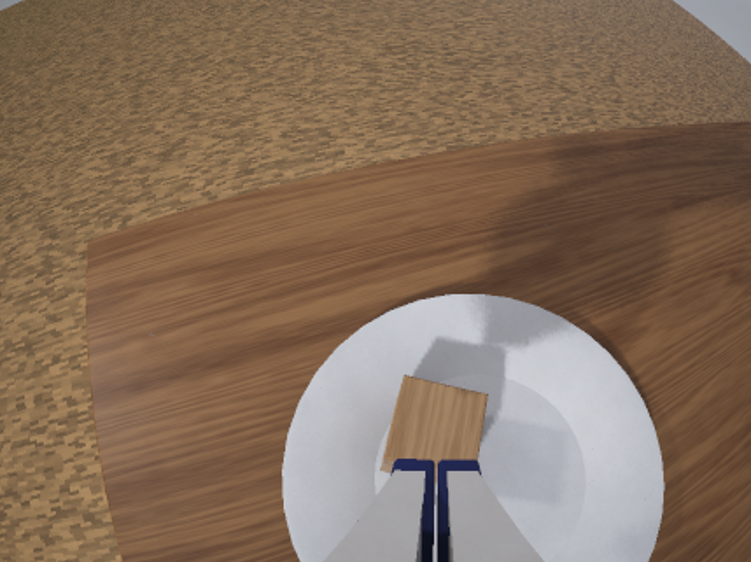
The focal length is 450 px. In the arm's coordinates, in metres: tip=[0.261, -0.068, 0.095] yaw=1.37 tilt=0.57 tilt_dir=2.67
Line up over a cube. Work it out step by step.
Cube: pixel (435, 422)
Where the gripper would land: (404, 501)
Offset right in the image: about 0.007 m
Offset up in the image: about 0.028 m
Image right, in the arm's axes = (cos(yaw), sin(yaw)) = (cos(1.37), sin(1.37)) = (0.199, 0.980)
Image up, in the arm's axes = (-sin(yaw), cos(yaw)) = (-0.980, 0.199)
Move = offset right * image right + offset up * image up = 0.007 * (0.199, 0.980) + 0.028 * (-0.980, 0.199) = (-0.026, 0.012) m
Goal = tip + move = (0.261, -0.068) + (-0.026, 0.012) = (0.235, -0.056) m
Distance to move = sqrt((-0.026)^2 + 0.012^2) = 0.029 m
Lined up already (within 0.02 m)? 0.029 >= 0.02, so no
